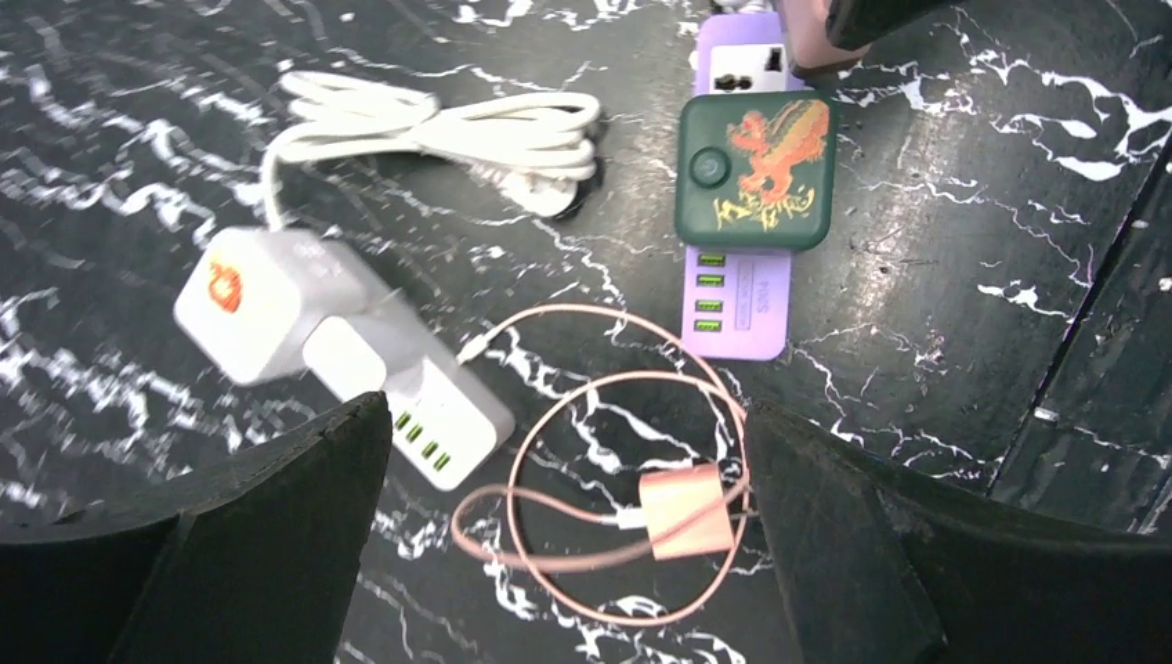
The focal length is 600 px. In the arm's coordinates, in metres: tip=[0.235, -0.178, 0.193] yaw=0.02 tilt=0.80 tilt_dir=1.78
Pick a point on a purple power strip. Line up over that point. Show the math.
Purple power strip: pixel (734, 280)
Going straight down, the gripper lands at: (634, 339)
Offset right in the image: about 0.051 m
Offset up in the image: about 0.032 m
Image right, in the arm's axes = (cos(yaw), sin(yaw)) = (cos(0.02), sin(0.02)) = (1.000, 0.020)
Image up, in the arm's axes = (-sin(yaw), cos(yaw)) = (-0.020, 1.000)
Move = offset right * image right + offset up * image up = 0.051 * (1.000, 0.020) + 0.032 * (-0.020, 1.000) = (0.050, 0.033) m
Target = tip + move = (0.235, -0.178) + (0.050, 0.033) = (0.285, -0.145) m
Distance to move = sqrt(0.050^2 + 0.033^2) = 0.060 m
Lined up before moving (within 0.02 m)? 0.060 >= 0.02, so no
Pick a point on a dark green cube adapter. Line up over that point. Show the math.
Dark green cube adapter: pixel (755, 180)
Going straight down, the gripper lands at: (634, 339)
Offset right in the image: about 0.052 m
Offset up in the image: about 0.068 m
Image right, in the arm's axes = (cos(yaw), sin(yaw)) = (cos(0.02), sin(0.02)) = (1.000, 0.020)
Image up, in the arm's axes = (-sin(yaw), cos(yaw)) = (-0.020, 1.000)
Move = offset right * image right + offset up * image up = 0.052 * (1.000, 0.020) + 0.068 * (-0.020, 1.000) = (0.051, 0.069) m
Target = tip + move = (0.235, -0.178) + (0.051, 0.069) = (0.286, -0.109) m
Distance to move = sqrt(0.051^2 + 0.069^2) = 0.086 m
Lined up before moving (within 0.02 m)? 0.086 >= 0.02, so no
